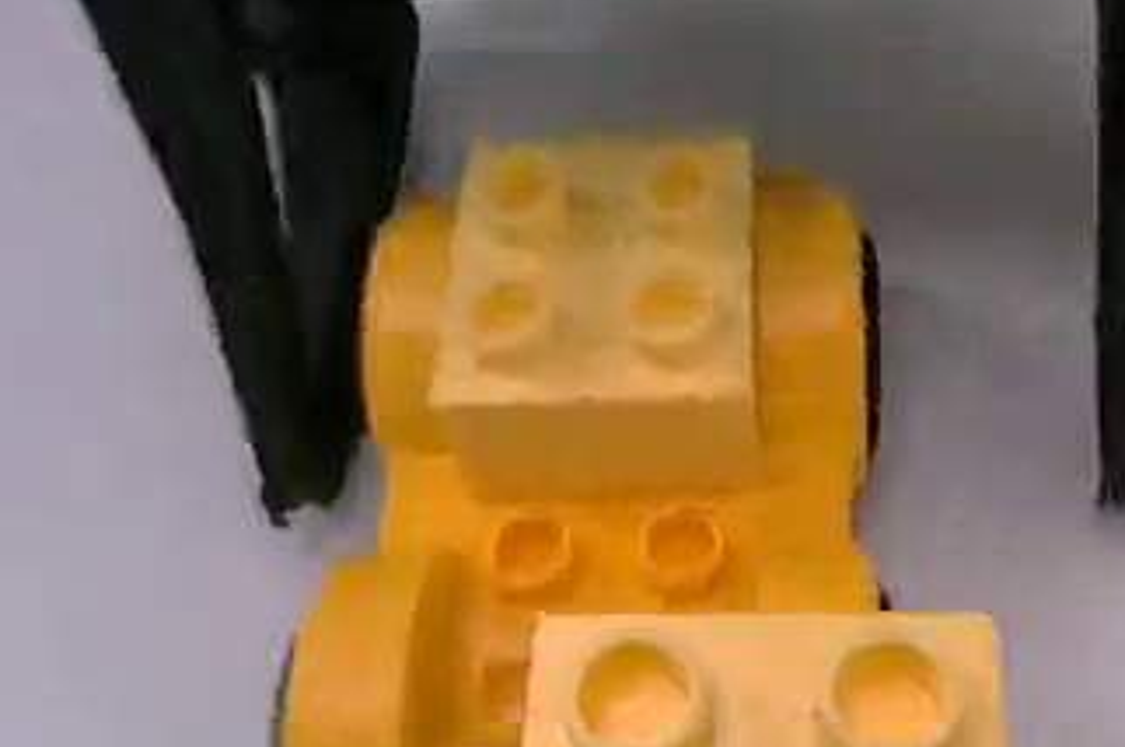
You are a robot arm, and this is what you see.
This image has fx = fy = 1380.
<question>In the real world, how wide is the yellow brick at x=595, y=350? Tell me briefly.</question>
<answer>The yellow brick at x=595, y=350 has a width of 0.033 m.</answer>
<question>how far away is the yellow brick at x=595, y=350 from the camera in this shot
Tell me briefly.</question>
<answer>The range from the camera to the yellow brick at x=595, y=350 is 0.142 m.</answer>
